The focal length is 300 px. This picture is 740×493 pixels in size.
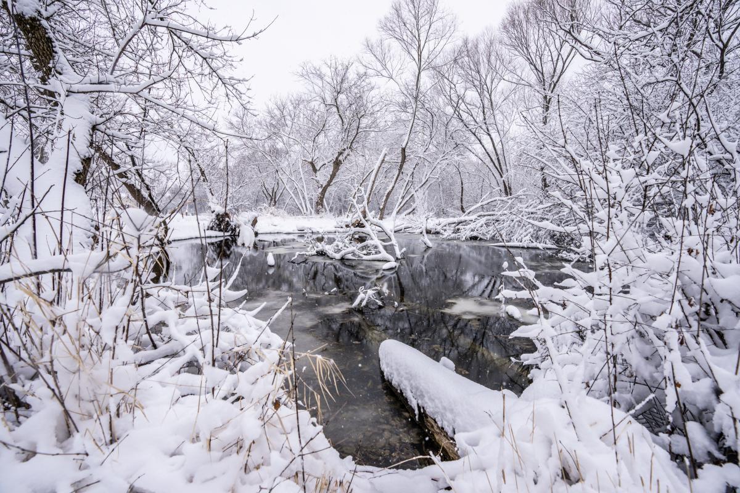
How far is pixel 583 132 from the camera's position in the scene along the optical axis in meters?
7.78

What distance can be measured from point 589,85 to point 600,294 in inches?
286

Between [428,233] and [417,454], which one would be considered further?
[428,233]

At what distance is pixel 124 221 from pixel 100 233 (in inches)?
12.4

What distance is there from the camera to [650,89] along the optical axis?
5.25 meters

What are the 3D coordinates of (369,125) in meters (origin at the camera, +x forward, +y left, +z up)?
(24.48, 0.03, 9.99)

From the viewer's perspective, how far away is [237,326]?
2.16m

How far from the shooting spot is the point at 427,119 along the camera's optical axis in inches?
830

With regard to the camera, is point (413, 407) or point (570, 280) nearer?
point (570, 280)

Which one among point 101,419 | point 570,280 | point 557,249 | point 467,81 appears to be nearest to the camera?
point 101,419

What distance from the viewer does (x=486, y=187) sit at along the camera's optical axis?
3709 cm

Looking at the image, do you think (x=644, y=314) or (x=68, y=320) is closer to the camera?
(x=68, y=320)

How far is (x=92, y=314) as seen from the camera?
1505 mm

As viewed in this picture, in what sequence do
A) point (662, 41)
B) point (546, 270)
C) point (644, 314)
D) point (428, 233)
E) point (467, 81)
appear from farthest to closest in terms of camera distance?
point (428, 233)
point (467, 81)
point (546, 270)
point (662, 41)
point (644, 314)

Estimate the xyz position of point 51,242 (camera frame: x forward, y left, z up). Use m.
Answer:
(2.72, 2.92, 0.04)

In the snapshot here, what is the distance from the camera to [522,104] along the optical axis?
1677 cm

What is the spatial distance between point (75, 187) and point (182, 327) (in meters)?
2.58

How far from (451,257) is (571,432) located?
1114cm

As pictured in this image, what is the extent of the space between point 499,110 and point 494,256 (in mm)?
11487

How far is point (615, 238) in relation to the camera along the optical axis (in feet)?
6.36

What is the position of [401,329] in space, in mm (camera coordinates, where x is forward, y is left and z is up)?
(5602, -599, -1564)

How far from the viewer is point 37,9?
3377 millimetres

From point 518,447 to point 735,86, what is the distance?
7.43 meters
